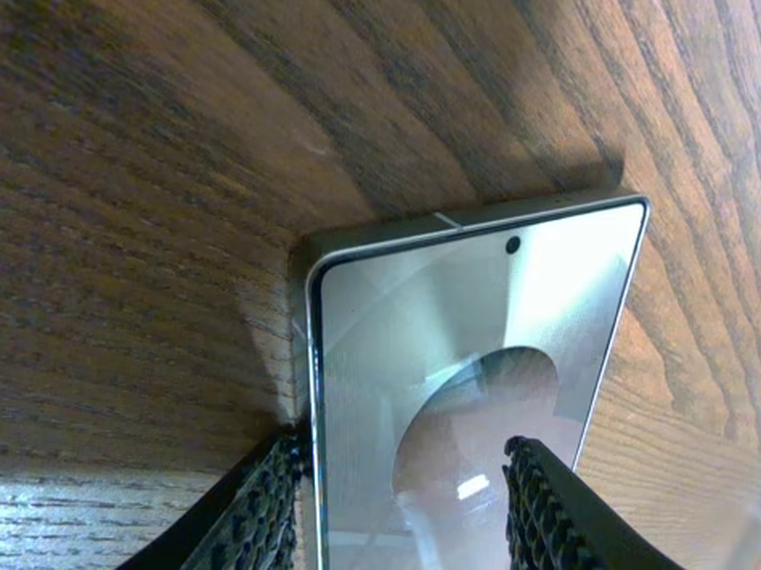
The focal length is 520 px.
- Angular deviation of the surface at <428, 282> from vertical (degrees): 86
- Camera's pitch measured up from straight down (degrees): 41
